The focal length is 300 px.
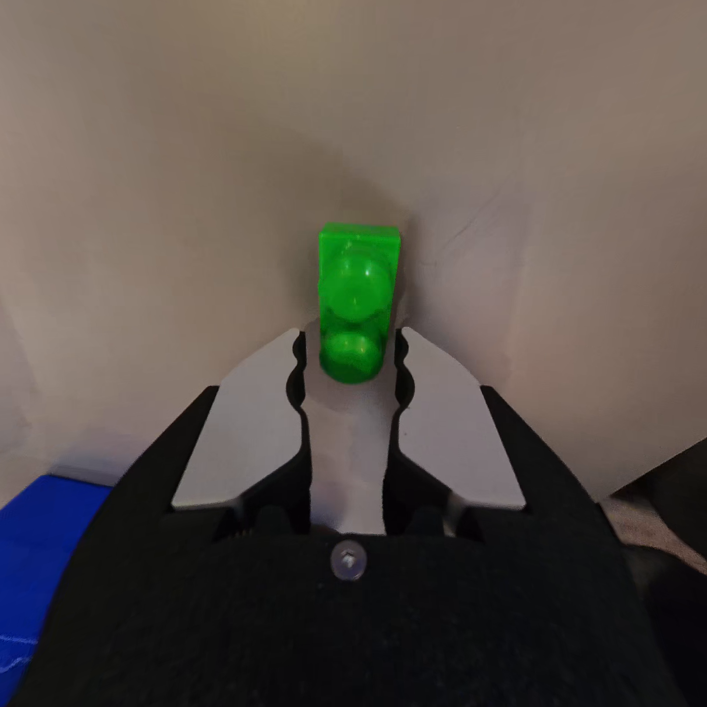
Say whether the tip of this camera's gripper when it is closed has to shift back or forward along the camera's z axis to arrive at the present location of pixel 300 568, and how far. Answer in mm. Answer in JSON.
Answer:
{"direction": "back", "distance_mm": 95}

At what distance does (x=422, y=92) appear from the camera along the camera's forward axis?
0.10m

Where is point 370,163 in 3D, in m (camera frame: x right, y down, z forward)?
(0.006, -0.073, 0.114)

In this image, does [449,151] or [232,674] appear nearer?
[232,674]

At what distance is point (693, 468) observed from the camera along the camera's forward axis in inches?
10.00

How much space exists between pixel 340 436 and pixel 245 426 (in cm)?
14.1

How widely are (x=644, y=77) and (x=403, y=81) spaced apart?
0.08 meters

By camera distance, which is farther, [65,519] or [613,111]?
[65,519]

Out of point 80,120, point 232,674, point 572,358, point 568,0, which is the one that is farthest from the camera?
point 572,358

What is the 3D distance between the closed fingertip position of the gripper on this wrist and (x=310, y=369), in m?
0.05

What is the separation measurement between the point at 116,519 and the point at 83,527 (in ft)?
0.90

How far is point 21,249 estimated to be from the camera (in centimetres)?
14.4

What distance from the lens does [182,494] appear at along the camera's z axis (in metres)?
0.06

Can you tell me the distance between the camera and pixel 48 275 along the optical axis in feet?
0.50

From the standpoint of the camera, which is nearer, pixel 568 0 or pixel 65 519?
pixel 568 0

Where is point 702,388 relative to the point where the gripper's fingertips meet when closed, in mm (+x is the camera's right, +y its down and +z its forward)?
(195, 29, 22)

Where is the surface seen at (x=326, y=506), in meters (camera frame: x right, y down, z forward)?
(-0.025, 0.138, 0.269)

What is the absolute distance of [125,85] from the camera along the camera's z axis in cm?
10.5

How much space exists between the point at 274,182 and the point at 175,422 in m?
0.10

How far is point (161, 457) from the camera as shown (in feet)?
0.23

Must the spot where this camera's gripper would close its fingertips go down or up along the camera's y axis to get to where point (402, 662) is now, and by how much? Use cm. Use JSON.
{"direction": "down", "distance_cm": 5.0}

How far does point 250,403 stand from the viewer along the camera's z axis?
3.37 inches

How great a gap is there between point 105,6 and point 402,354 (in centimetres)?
15.0

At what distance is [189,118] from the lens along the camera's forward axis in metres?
0.11

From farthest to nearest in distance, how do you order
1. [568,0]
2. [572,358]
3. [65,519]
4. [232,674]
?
[65,519]
[572,358]
[568,0]
[232,674]

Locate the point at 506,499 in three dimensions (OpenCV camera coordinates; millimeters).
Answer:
(32, 30, 62)

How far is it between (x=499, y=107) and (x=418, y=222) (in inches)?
1.71
